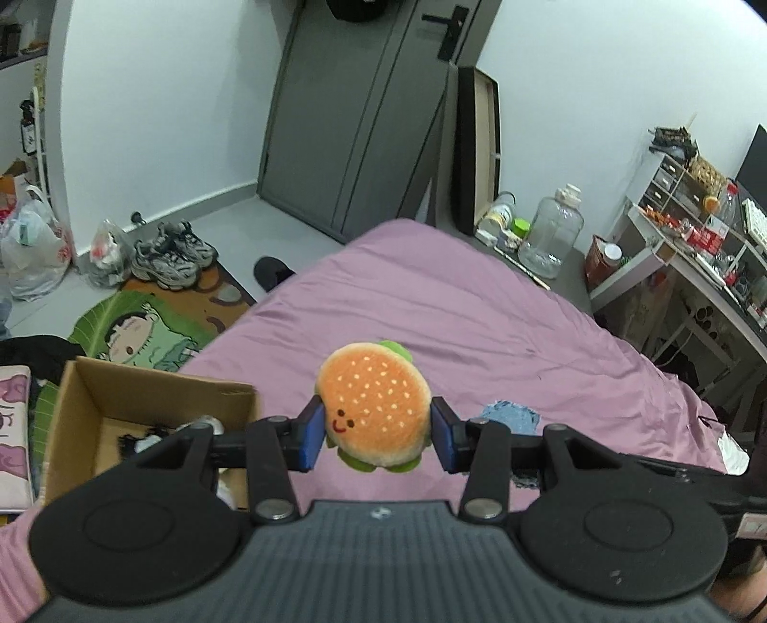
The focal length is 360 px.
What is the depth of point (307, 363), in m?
0.388
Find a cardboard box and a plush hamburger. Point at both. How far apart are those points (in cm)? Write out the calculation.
Cardboard box: pixel (108, 401), depth ≈ 23.4 cm
Plush hamburger: pixel (377, 398), depth ≈ 13.9 cm
Offset across the image ≈ 23.2 cm
Depth offset = 23.4 - 13.9 = 9.5 cm
Total distance = √(offset across the image² + depth offset²) = √(23.2² + 9.5²) = 25.1 cm
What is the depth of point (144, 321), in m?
0.872
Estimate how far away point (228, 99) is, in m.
1.089
